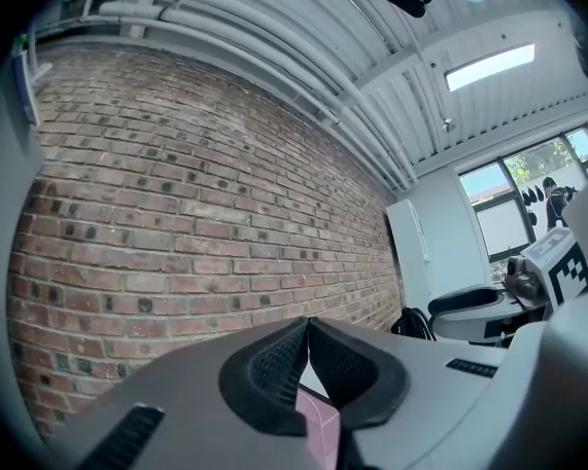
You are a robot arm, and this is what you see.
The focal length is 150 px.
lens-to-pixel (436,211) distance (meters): 1.89
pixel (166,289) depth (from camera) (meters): 0.35
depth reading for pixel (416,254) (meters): 1.23
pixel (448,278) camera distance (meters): 1.61
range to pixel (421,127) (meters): 1.49
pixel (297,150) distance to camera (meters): 0.91
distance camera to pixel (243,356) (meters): 0.06
